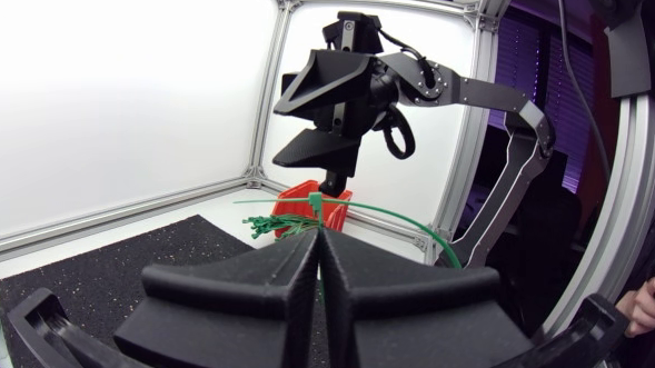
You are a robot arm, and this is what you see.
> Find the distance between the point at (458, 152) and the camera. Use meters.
0.67 m
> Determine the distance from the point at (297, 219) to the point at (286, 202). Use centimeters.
5 cm
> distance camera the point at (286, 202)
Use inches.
26 in
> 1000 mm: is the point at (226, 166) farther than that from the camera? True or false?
false
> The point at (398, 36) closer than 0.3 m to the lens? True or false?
false
